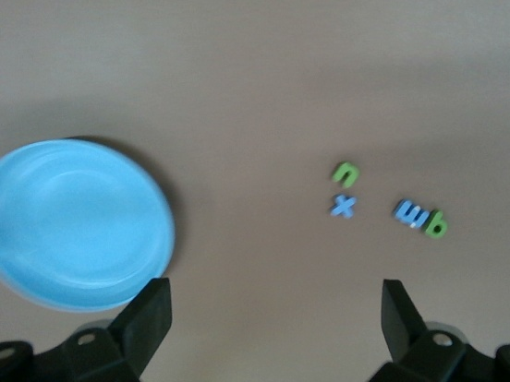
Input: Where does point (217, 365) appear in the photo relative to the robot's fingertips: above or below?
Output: below
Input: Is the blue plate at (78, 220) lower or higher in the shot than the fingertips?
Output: higher
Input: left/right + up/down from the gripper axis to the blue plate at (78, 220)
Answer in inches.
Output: 9.2 in to the left, 0.8 in down
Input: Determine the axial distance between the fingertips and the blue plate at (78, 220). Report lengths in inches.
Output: 9.0 in
